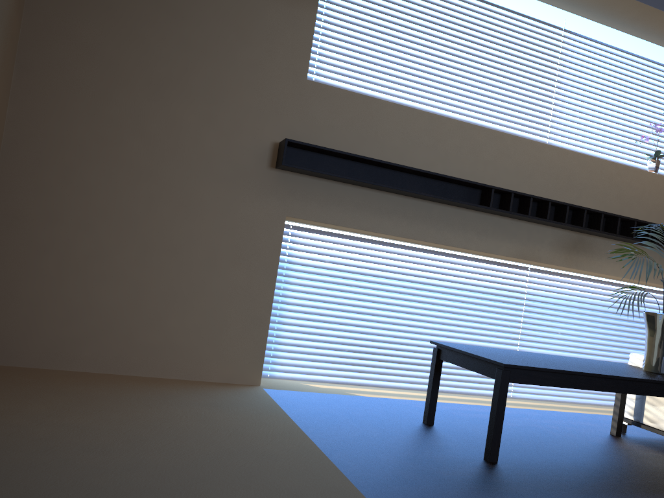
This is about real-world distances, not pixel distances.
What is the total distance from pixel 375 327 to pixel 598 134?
3275mm

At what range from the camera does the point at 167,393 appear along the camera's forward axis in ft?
12.9

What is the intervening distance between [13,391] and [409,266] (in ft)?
11.3

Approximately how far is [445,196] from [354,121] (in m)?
1.06

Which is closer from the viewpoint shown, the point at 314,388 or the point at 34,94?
the point at 34,94

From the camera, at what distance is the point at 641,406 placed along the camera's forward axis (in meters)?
4.78

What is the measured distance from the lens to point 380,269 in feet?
17.7

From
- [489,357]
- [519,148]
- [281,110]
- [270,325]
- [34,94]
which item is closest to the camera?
[489,357]

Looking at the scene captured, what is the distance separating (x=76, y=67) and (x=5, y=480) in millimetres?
3019

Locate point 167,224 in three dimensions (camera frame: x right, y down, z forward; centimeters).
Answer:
(-126, -31, 439)

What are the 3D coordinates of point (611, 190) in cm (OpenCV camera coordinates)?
(284, -74, 583)

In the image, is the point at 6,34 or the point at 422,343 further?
the point at 422,343

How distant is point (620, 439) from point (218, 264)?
3.54 meters

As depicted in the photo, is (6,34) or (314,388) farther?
(314,388)

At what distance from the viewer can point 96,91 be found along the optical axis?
4197 mm

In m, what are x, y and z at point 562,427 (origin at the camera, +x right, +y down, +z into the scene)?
(1.93, 1.37, 4.82)

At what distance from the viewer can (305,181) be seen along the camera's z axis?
15.6ft

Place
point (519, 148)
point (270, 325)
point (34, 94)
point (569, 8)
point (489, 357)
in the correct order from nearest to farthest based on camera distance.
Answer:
1. point (489, 357)
2. point (34, 94)
3. point (270, 325)
4. point (519, 148)
5. point (569, 8)

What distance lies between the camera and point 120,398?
12.0 ft

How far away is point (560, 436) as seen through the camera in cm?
448

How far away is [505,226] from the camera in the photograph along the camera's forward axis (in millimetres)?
5416

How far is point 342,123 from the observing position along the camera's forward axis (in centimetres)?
484

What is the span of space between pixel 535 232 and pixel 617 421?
5.99 ft
